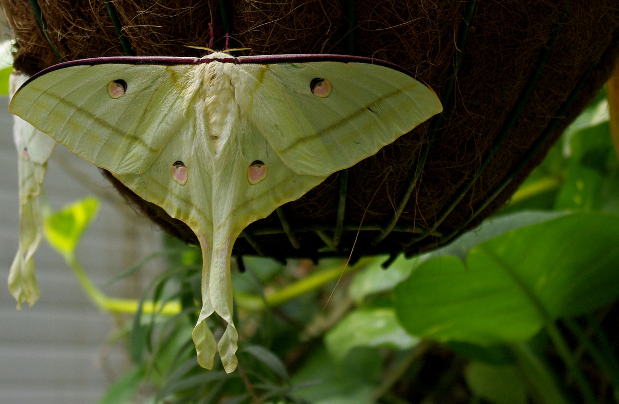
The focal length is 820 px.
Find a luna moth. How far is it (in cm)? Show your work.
Location: (223, 138)
Endpoints: (15, 114), (439, 110)
Size in pixels = √((439 − 15)² + (114 − 110)²) = 424 px
Physical size ≈ 11.0 cm
Distance from the camera = focal length × physical size ÷ size in pixels = 820 × 11.0 ÷ 424 = 21.3 cm
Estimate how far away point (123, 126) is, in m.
0.217
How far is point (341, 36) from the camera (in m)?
0.225
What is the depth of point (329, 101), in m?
0.208
